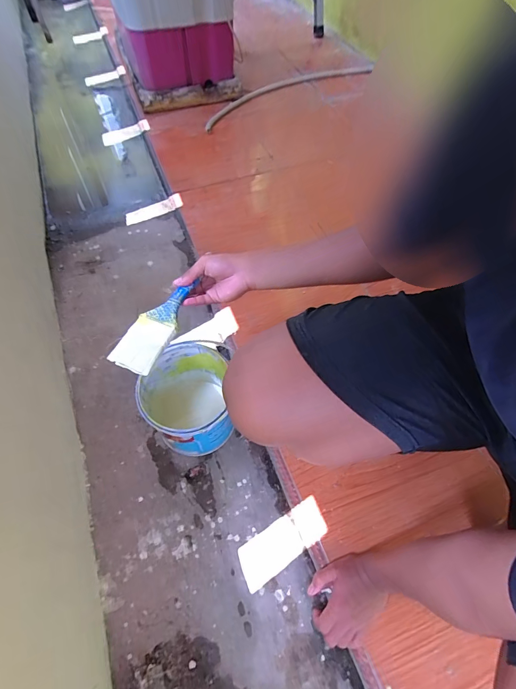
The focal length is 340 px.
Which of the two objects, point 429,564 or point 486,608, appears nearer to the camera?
point 486,608

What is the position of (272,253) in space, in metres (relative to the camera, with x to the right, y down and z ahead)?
(0.023, -0.145, 0.543)

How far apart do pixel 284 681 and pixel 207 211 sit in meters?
1.162

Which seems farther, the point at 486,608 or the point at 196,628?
the point at 196,628

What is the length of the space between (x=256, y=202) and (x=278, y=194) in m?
0.080

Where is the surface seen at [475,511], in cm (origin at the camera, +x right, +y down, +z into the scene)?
(41.5, 31.9, 64.8)

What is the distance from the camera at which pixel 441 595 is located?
0.354m

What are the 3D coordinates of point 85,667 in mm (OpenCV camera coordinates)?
(-276, 515, 541)

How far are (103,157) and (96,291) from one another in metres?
0.704

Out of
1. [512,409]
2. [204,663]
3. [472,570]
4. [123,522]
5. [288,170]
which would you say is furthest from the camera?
[288,170]

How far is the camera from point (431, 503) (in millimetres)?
665

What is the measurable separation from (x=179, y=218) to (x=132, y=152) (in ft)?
1.605

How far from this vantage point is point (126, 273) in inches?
37.56

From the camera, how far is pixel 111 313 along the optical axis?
89.2 cm

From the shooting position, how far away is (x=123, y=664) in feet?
1.876

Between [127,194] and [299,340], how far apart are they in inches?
47.31

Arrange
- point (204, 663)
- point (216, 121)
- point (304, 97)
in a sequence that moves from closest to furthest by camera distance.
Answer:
point (204, 663) → point (216, 121) → point (304, 97)

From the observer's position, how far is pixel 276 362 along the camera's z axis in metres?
0.338

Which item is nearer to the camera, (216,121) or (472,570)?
(472,570)

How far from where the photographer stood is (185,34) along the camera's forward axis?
1224mm

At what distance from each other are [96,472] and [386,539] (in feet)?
1.969

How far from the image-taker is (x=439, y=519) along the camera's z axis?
652 mm

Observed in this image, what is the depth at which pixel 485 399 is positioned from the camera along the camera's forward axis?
42.2 centimetres
